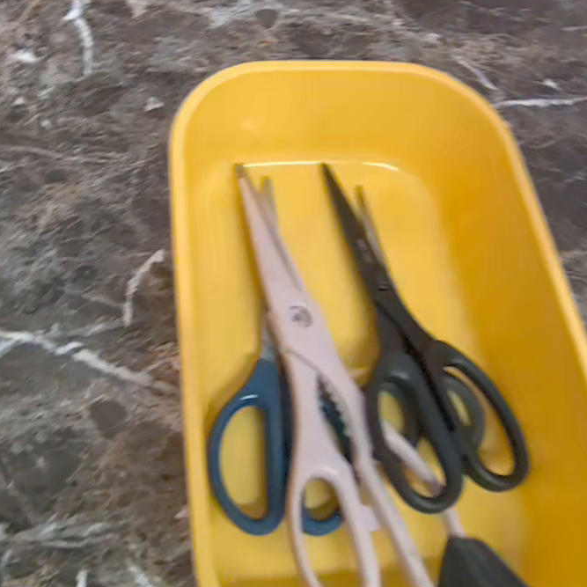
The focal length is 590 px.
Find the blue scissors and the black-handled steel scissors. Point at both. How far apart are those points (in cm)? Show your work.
Blue scissors: at (262, 395), depth ≈ 26.6 cm
Black-handled steel scissors: at (438, 384), depth ≈ 26.9 cm
Gap in the image plane ≈ 8.1 cm
Depth gap = 26.9 − 26.6 = 0.3 cm
Straight-line distance = √(gap in the image plane² + depth gap²) = √(8.1² + 0.3²) = 8.1 cm
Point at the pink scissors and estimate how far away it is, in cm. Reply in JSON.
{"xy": [315, 365], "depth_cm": 26.8}
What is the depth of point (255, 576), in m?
0.244
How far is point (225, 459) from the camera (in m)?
0.263
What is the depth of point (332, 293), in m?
0.304
